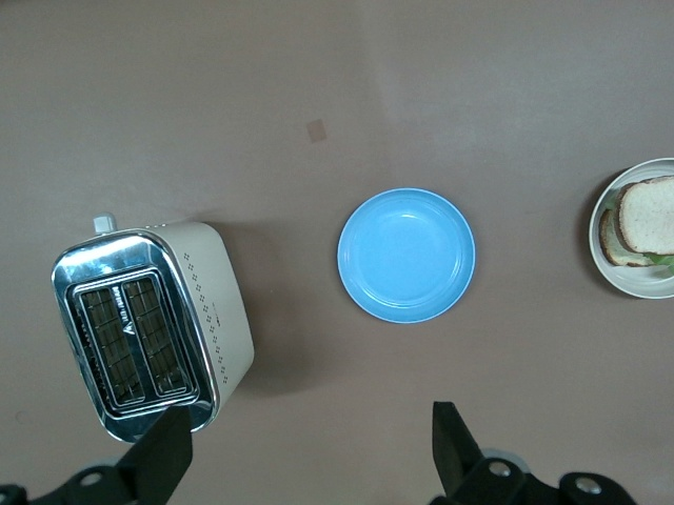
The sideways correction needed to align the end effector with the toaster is 21.1 cm to the left.
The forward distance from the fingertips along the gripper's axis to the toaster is 30.5 cm.
